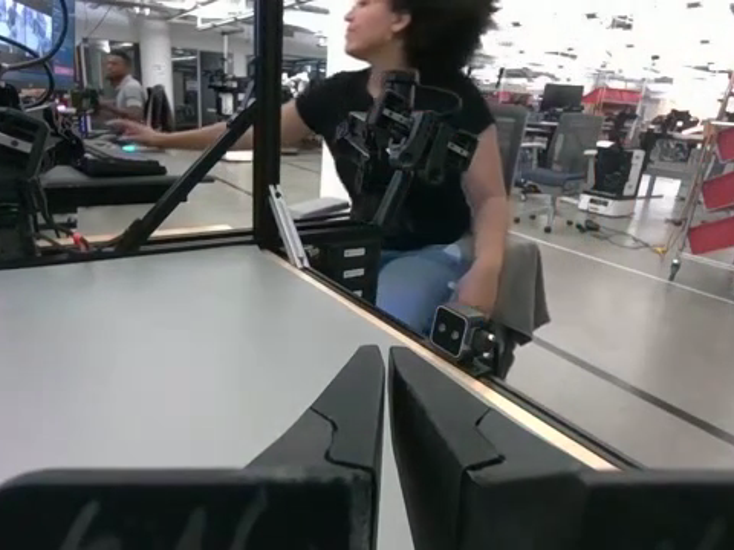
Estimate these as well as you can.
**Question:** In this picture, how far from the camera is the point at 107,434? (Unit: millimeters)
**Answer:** approximately 351 millimeters

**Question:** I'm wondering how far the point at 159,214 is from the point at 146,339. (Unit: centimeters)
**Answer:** approximately 28.6 centimeters

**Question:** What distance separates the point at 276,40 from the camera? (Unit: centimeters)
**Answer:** approximately 72.3 centimeters

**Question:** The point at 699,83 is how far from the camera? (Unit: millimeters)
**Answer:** approximately 3778 millimeters

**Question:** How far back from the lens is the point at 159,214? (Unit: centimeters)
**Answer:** approximately 71.2 centimeters

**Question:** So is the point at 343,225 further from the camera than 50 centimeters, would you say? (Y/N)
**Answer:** Y

